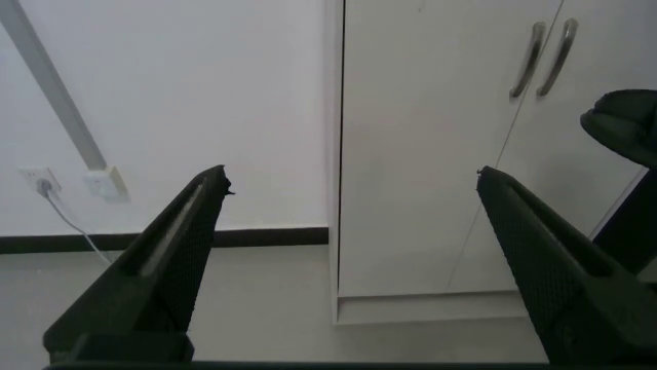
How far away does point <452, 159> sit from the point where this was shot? 17 inches.
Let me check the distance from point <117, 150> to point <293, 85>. 15 inches.
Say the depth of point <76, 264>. 33 inches.
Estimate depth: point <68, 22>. 21 inches.
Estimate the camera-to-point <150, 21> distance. 21 inches.
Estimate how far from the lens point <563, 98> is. 16 inches.
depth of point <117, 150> 27 inches.
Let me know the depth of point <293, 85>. 24 inches.
